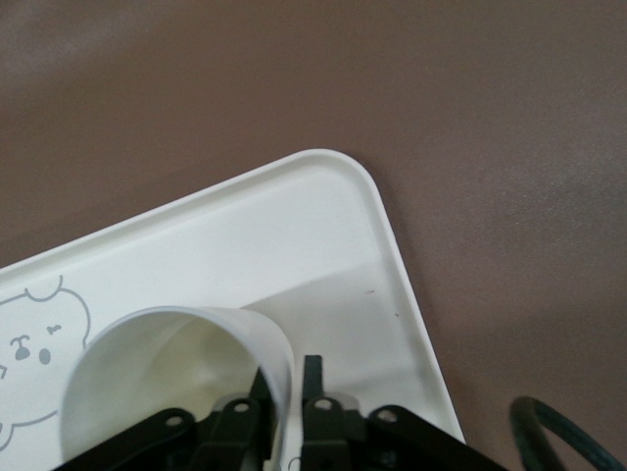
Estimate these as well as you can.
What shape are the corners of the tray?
Rounded
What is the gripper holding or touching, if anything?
The rim of a white cup
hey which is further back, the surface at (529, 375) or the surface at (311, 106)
The surface at (311, 106).
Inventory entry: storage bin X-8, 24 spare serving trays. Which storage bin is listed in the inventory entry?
The storage bin listed is X-8.
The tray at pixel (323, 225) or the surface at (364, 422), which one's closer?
The surface at (364, 422).
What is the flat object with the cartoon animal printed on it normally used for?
It is normally used for carrying or serving food and drinks.
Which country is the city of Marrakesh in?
Morocco
